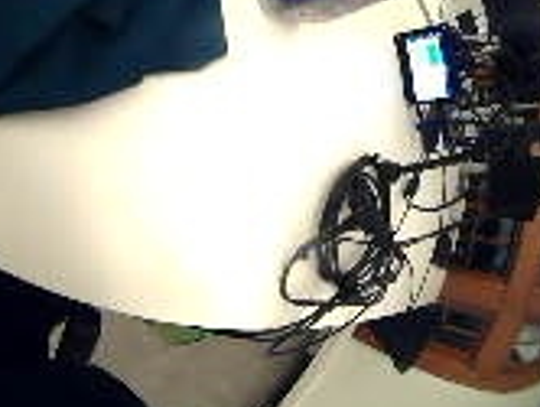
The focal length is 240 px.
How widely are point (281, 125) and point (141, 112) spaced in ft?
0.42

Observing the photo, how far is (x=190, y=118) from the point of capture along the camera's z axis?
0.17 meters

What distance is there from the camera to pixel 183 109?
0.541ft

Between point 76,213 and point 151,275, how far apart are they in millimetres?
75

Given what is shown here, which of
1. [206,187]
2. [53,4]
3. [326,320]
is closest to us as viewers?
[53,4]

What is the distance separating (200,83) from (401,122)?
0.34 meters

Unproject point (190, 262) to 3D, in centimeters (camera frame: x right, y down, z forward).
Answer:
(-6.2, 5.0, 19.7)

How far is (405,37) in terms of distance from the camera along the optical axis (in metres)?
0.33

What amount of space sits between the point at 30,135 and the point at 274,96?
202 millimetres

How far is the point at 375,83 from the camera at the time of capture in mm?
313

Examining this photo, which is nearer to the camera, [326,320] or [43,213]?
[43,213]

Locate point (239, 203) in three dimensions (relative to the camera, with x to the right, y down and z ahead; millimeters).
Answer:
(-26, 0, 211)

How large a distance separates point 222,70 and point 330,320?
1.195 ft

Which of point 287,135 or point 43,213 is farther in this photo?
point 287,135

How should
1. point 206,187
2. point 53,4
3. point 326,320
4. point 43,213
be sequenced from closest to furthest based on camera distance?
point 53,4
point 43,213
point 206,187
point 326,320

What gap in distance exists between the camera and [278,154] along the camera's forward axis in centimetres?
22.9

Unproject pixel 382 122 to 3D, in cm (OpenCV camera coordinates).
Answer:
(16.6, -10.5, 33.6)

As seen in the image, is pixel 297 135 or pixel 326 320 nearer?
pixel 297 135

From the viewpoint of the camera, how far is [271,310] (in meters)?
0.27

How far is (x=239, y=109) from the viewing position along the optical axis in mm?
194

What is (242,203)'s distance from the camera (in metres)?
0.21

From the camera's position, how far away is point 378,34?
30.4 cm

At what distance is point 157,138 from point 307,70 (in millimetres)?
169
